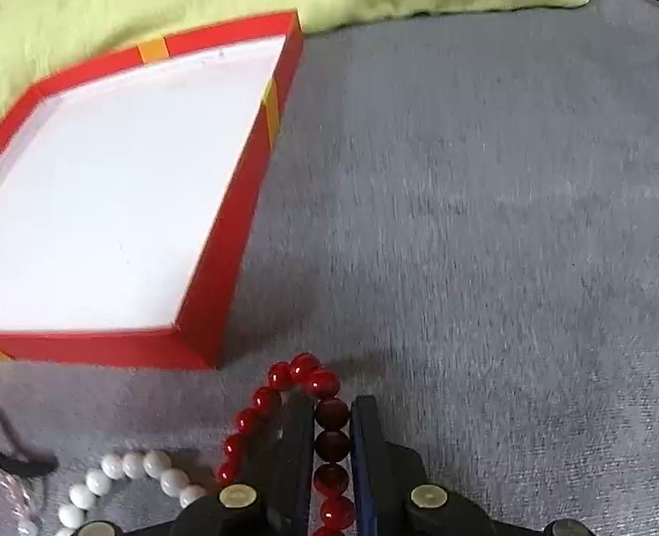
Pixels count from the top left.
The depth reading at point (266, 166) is 9.1 in.
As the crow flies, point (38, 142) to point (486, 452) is 15.0 in.
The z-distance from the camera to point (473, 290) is 6.6 in.
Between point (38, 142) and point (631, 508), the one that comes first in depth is point (631, 508).
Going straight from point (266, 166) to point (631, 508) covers 8.6 in.
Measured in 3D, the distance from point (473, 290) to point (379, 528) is 4.6 in.
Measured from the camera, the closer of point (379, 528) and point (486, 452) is point (379, 528).
